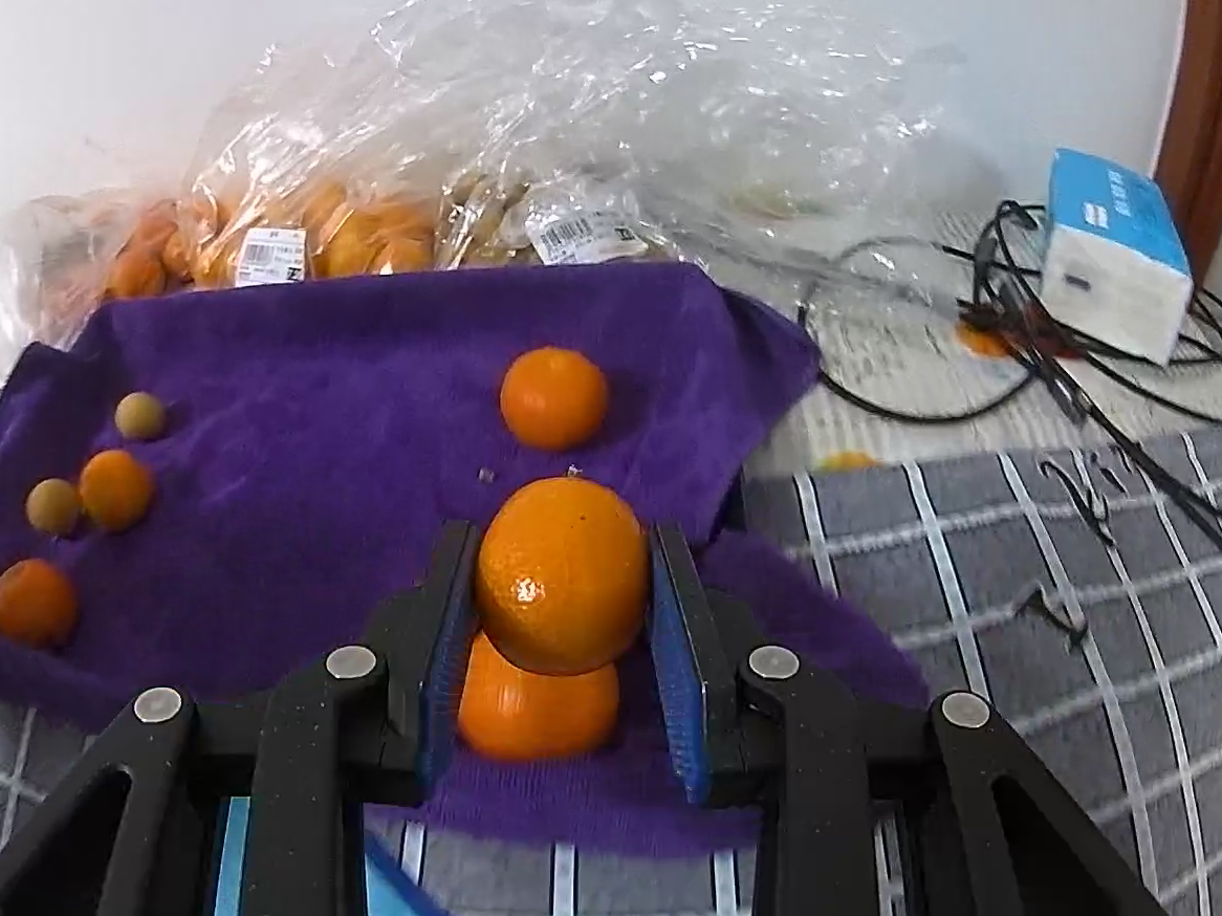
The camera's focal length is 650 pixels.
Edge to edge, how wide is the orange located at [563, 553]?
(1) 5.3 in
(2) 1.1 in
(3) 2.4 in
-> (2)
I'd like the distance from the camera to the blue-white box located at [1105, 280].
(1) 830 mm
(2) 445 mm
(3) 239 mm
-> (3)
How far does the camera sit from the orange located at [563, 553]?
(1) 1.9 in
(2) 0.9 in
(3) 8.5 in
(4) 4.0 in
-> (4)
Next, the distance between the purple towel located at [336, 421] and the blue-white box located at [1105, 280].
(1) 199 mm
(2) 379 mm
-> (2)
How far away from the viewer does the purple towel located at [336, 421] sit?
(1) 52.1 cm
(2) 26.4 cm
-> (2)
